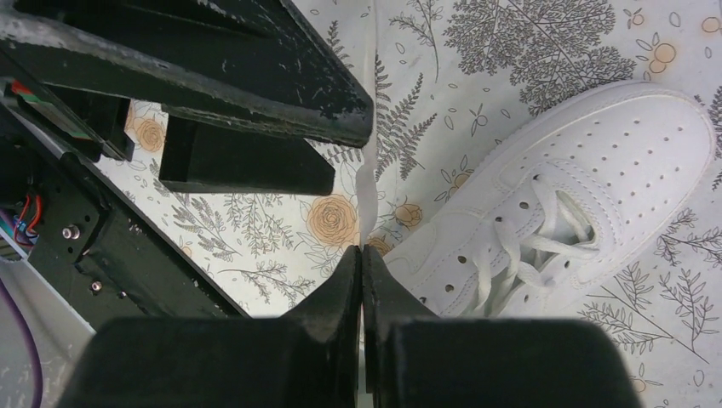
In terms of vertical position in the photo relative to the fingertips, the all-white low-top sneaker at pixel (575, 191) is further up.
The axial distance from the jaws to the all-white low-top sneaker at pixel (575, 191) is 3.2 centimeters.
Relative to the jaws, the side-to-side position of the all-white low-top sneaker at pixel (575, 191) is 9.7 centimeters to the right.
